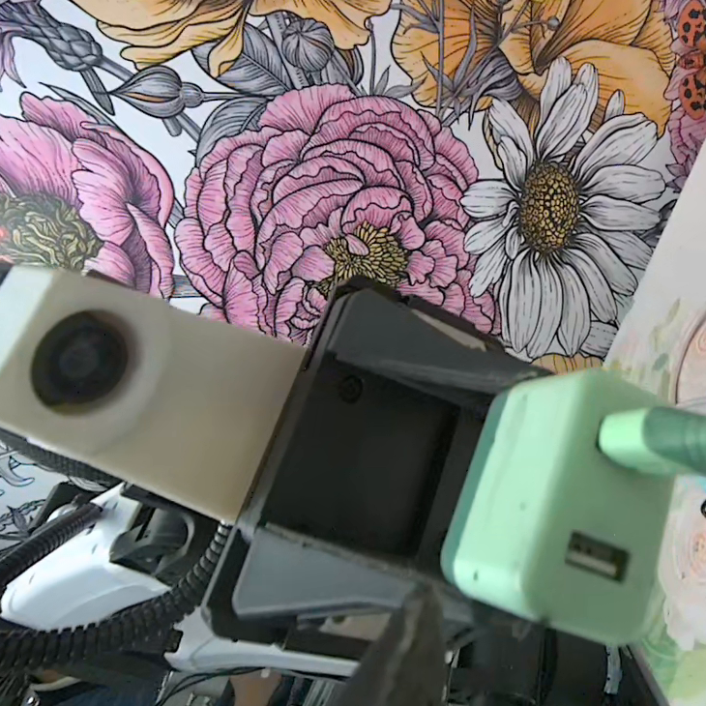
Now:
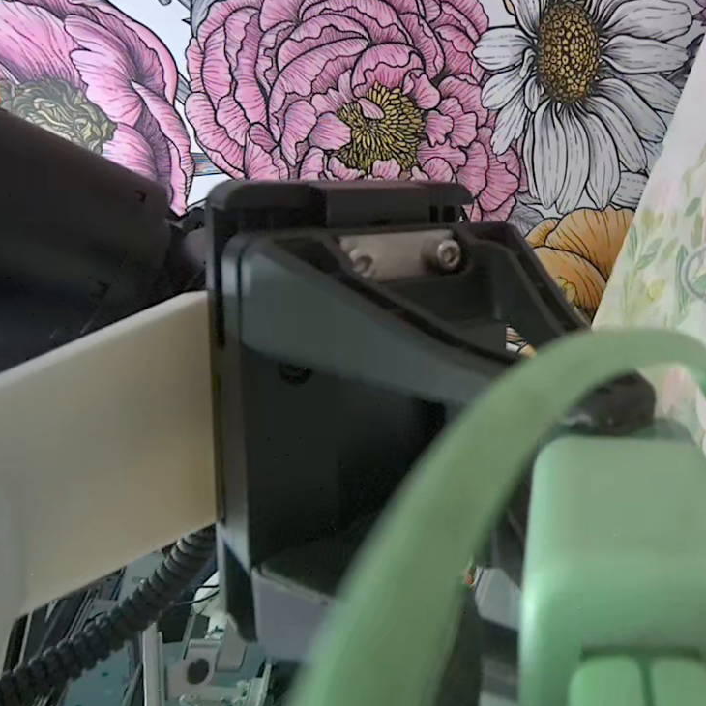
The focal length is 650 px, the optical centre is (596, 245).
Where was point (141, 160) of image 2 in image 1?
[122, 278]
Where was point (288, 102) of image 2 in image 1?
[277, 233]
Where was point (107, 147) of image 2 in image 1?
[89, 263]
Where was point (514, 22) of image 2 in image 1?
[502, 176]
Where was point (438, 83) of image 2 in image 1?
[424, 226]
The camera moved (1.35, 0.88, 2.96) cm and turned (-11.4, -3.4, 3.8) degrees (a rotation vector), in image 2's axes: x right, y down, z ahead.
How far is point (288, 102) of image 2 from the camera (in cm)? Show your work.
Same point in image 1: (277, 233)
Lens distortion: small, but non-square pixels can throw off triangulation
Estimated depth ≈ 67.7 cm
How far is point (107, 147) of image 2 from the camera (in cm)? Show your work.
Same point in image 1: (89, 263)
Lens distortion: small
Corrected for the turn = (89, 263) rotated by (11.4, 3.4, -3.8) degrees = (142, 166)
Disparity in x = 142 - 107 = 35 px
Pixels from centre = 142 - 596 = -454 px
Depth = (focal length × move right - pixels from centre × move ahead) / disparity = (650 × 1.35 - (-454) × 2.96) / 35 = (877.5 - (-1343.84)) / 35 = 2221.34 / 35 = 63.5 cm
